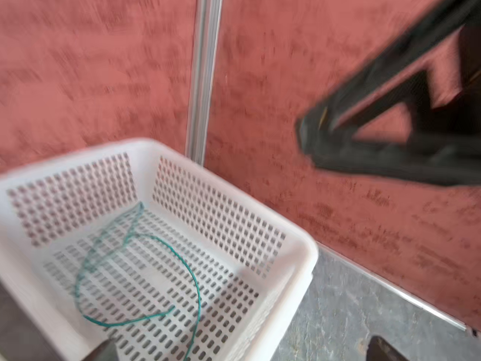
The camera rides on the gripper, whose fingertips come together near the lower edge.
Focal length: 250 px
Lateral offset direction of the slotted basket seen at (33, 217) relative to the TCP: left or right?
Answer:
My answer: left.
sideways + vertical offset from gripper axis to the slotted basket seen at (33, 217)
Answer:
Go 269 millimeters left and 67 millimeters down.
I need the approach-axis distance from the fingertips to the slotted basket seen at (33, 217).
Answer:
It's 221 millimeters.
